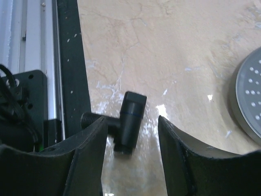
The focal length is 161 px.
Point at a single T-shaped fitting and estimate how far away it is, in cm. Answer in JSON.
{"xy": [131, 118], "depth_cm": 16.4}
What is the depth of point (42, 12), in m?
0.25
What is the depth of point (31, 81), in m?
0.20
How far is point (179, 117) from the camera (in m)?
0.18
